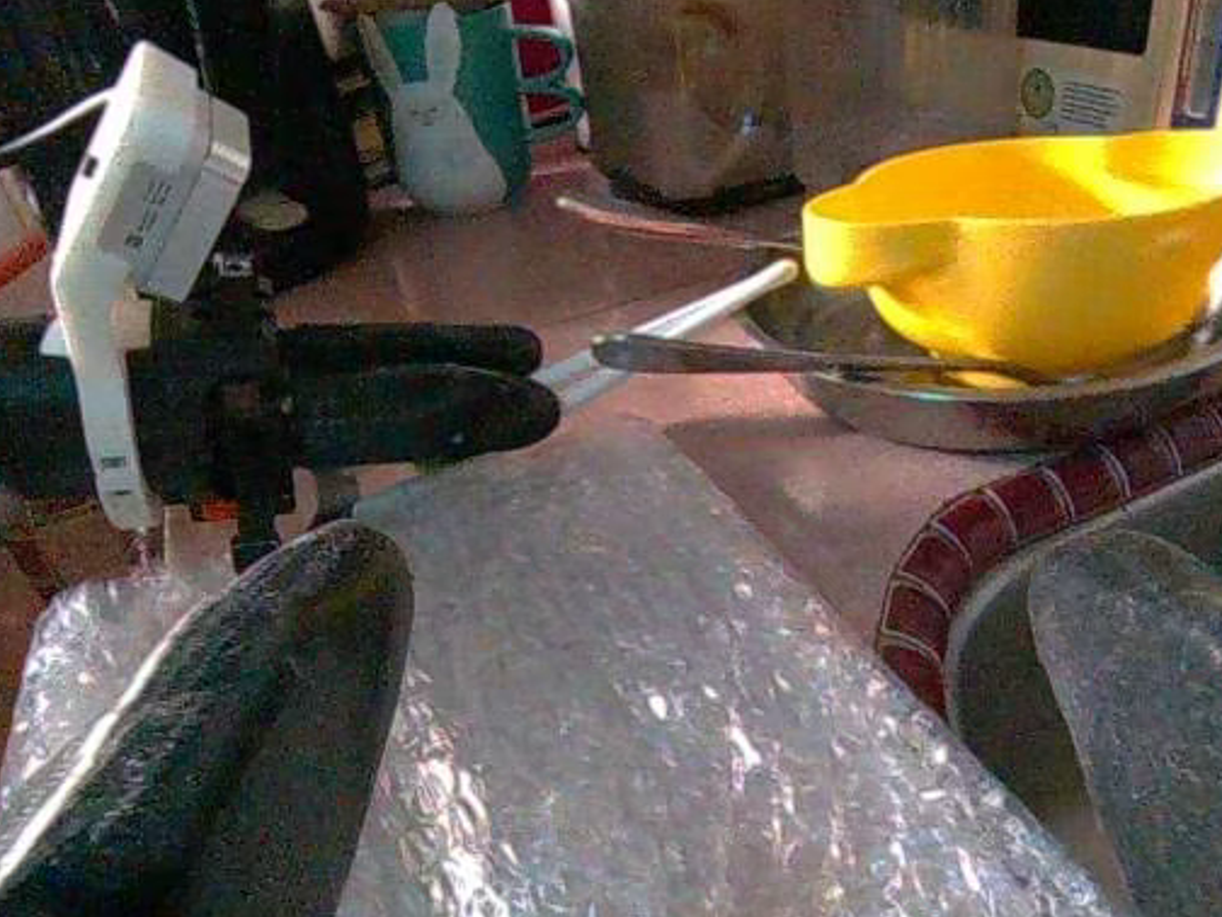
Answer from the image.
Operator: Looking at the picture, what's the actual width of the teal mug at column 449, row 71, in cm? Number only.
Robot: 9.3
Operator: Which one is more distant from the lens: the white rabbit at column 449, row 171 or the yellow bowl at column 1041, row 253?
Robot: white rabbit
